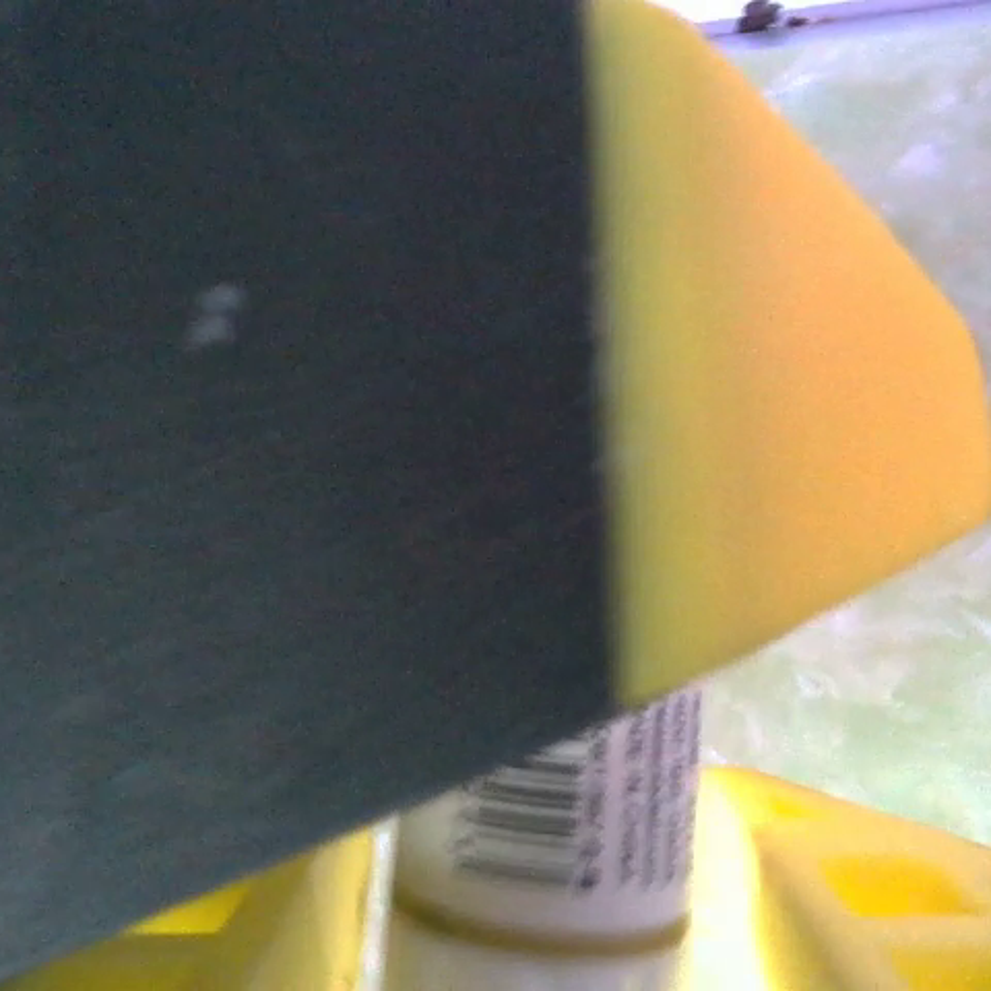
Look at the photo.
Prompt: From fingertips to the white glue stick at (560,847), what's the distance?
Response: 4.0 cm

